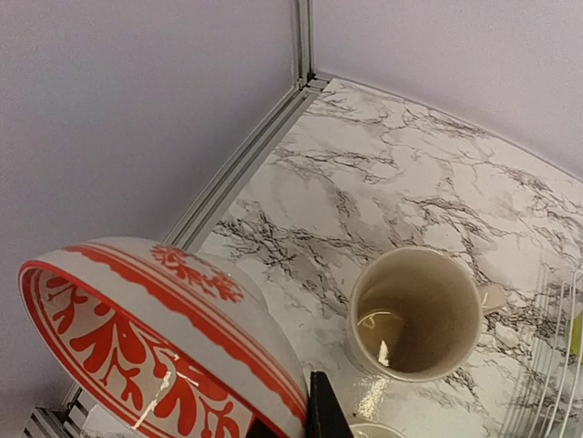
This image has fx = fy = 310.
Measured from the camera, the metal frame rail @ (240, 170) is 44 cm away.
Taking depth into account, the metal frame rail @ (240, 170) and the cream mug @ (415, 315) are 31 cm apart.
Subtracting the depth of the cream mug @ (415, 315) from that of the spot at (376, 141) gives 17 cm.
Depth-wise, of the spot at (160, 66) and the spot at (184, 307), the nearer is the spot at (184, 307).
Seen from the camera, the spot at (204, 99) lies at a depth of 38 cm.
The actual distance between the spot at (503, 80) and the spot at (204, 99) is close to 46 cm.
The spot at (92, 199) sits 27 cm from the camera.
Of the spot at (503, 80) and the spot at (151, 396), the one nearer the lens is the spot at (151, 396).
